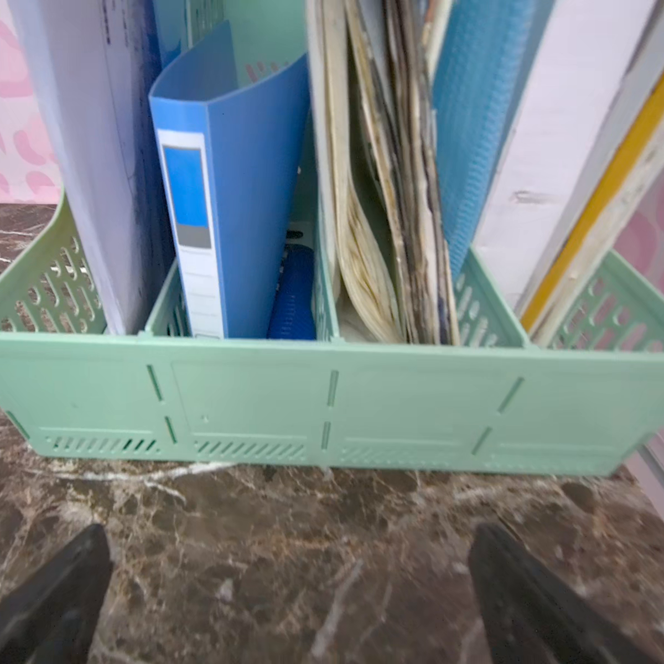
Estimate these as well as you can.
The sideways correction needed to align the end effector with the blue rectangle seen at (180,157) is 3.8 centimeters to the left.
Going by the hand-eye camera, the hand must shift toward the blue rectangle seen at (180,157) up.
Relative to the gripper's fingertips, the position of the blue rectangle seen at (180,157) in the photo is higher.
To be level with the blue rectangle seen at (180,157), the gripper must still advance 7.4 centimeters.
